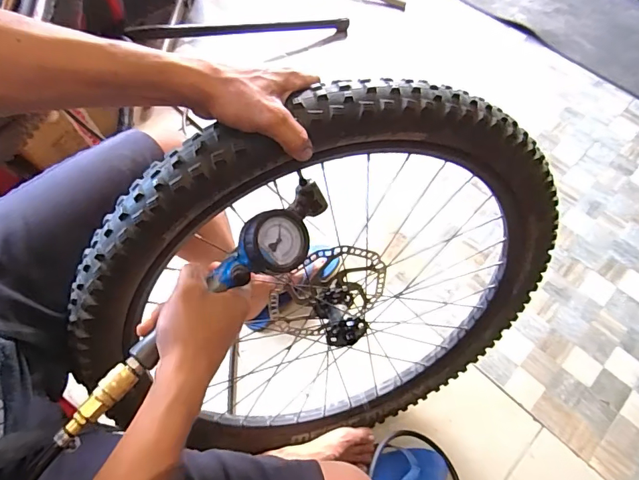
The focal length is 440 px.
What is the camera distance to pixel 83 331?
0.481m

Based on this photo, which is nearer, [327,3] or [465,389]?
[465,389]

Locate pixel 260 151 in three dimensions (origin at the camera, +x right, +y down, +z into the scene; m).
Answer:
(-0.055, -0.082, 0.403)

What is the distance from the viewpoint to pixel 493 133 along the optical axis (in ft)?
1.584

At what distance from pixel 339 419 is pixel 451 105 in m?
0.625

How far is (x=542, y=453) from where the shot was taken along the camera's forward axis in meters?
0.863

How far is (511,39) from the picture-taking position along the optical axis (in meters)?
1.457

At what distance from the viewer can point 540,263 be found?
2.279ft

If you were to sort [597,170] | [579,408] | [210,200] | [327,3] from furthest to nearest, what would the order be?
[327,3] > [597,170] > [579,408] > [210,200]

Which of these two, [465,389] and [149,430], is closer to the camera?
[149,430]

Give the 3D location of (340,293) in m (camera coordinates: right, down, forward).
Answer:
(0.032, 0.082, 0.671)

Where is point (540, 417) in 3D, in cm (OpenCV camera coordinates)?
(45.2, 36.4, 89.7)

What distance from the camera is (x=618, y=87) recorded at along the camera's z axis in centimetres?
135.5

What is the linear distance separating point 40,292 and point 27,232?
0.068 m

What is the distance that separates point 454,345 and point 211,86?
0.636m

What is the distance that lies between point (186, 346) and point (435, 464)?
67.2cm

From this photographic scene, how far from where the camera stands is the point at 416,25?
1.531 meters

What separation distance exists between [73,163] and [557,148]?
1.218 meters

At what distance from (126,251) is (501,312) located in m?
0.604

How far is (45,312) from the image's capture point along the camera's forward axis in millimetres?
483

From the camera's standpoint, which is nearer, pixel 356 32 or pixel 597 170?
pixel 597 170

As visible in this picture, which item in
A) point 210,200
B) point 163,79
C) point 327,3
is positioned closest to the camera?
point 163,79

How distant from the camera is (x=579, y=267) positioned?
107.0 cm
